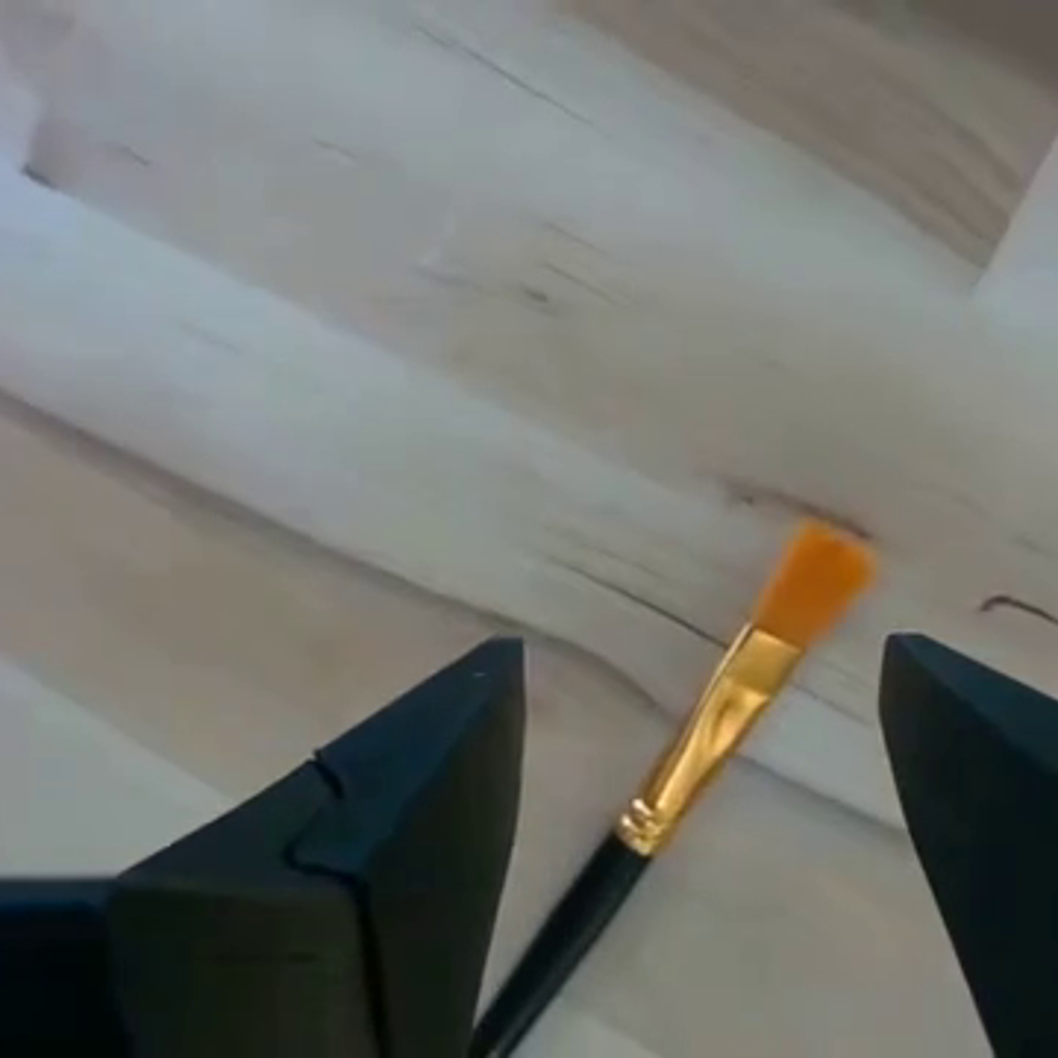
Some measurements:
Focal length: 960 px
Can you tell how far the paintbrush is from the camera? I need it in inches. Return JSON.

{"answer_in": 5.7}

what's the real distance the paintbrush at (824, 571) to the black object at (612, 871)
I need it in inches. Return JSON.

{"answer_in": 2.4}

